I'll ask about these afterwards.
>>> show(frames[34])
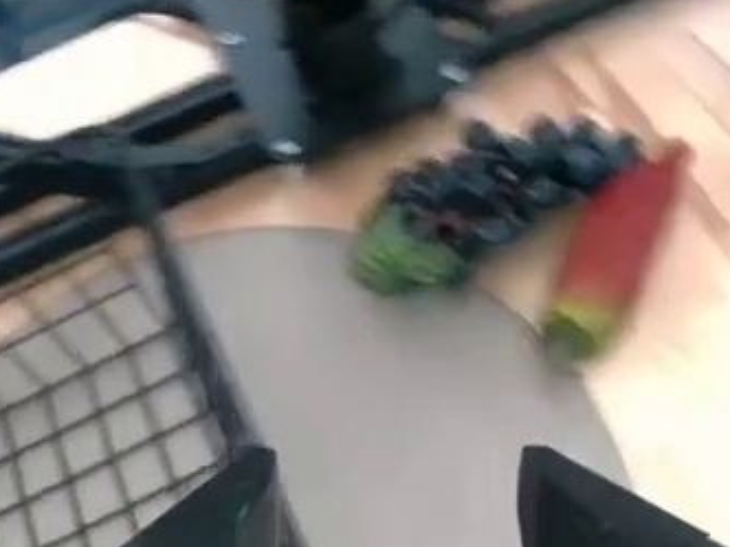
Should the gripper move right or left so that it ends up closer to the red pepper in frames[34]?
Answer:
Right
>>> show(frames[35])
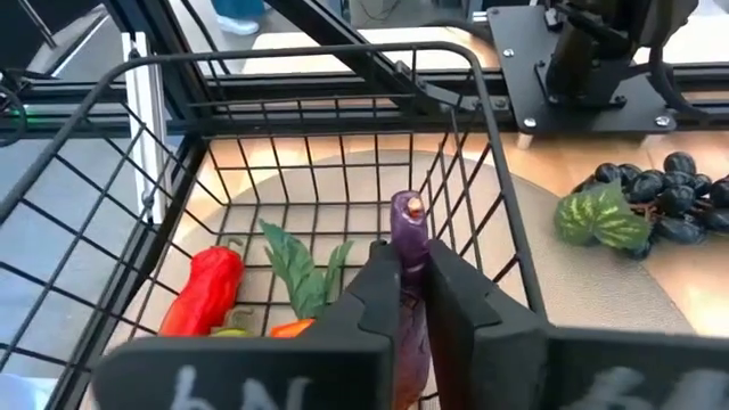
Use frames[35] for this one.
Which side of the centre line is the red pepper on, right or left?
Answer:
Left
